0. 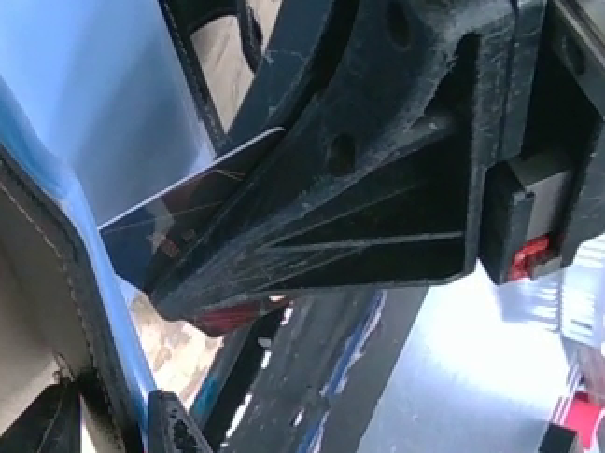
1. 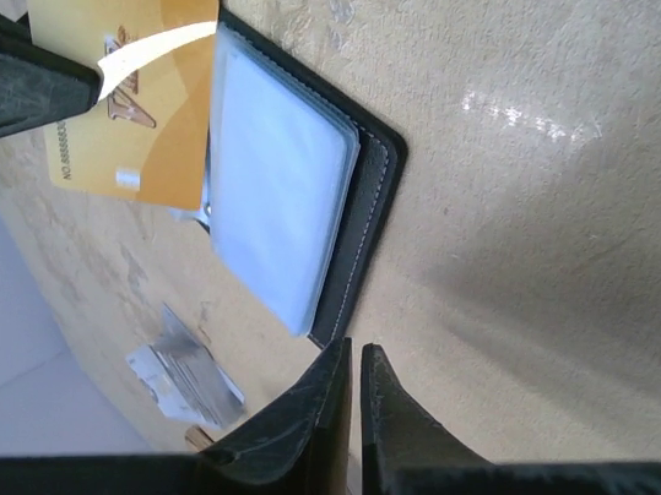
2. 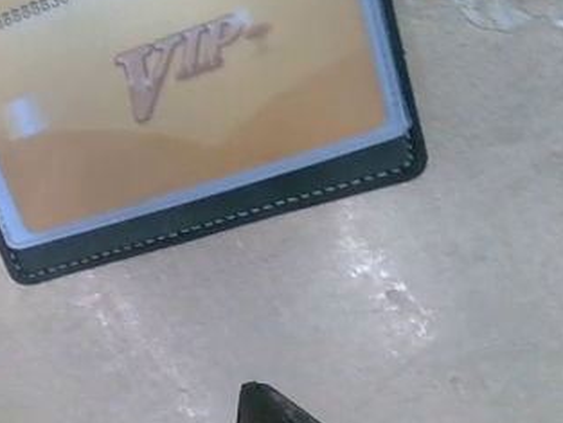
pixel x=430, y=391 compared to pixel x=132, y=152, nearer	Pixel x=132, y=152
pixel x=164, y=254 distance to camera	19.5 cm
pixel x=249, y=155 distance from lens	17.6 cm
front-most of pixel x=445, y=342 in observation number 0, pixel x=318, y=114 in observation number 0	Pixel x=318, y=114 in observation number 0
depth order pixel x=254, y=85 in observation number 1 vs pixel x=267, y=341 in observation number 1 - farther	Pixel x=267, y=341 in observation number 1
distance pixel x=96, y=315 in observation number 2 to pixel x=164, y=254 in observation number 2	2.6 cm
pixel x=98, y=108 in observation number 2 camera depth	17.1 cm
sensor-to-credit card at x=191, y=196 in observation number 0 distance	18.6 cm
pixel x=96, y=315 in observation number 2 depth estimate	20.0 cm
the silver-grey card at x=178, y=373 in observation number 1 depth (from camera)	33.4 cm
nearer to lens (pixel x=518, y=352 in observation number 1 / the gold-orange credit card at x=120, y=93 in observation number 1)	Pixel x=518, y=352 in observation number 1
